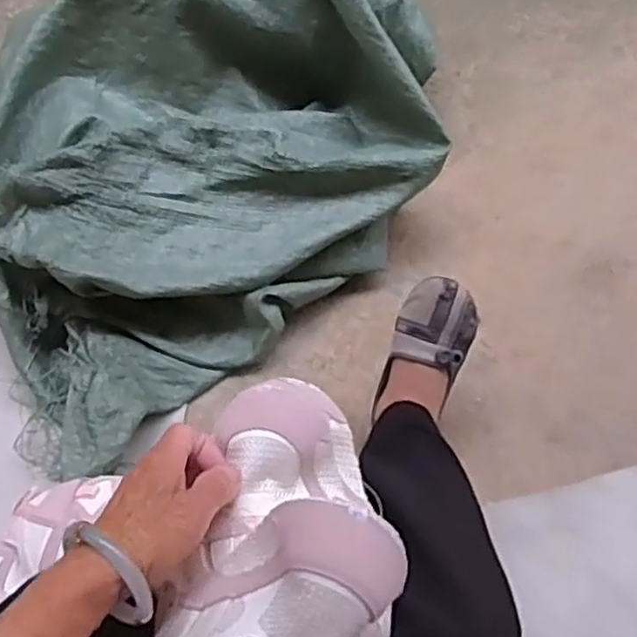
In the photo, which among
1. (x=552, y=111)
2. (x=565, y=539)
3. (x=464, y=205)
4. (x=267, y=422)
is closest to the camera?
(x=267, y=422)

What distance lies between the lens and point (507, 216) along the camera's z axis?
107.1cm

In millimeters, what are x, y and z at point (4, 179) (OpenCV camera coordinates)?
(-389, -172, 801)

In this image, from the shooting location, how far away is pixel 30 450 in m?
0.840

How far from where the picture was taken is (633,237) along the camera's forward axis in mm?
1078

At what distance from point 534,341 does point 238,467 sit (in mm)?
569

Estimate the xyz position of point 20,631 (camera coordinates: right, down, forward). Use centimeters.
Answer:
(-14.9, 15.4, 34.2)

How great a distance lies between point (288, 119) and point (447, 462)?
47.1 centimetres

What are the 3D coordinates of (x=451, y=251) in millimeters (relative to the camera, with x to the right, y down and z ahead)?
(185, -100, 1022)

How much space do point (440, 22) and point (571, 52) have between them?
0.230 meters

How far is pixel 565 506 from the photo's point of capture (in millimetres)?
844

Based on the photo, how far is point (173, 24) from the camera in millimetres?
876

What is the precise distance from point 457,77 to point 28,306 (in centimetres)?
79.8

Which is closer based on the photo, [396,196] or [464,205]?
[396,196]

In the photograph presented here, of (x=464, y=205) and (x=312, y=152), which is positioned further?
(x=464, y=205)

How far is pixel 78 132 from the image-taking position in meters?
0.855

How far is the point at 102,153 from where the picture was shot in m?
0.838

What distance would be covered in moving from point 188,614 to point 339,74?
725mm

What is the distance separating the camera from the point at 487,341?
3.082 ft

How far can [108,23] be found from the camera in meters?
0.892

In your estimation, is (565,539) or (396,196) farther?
(396,196)

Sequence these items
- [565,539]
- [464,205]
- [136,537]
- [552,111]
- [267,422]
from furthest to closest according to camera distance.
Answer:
[552,111] → [464,205] → [565,539] → [267,422] → [136,537]

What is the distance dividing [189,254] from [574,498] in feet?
1.735
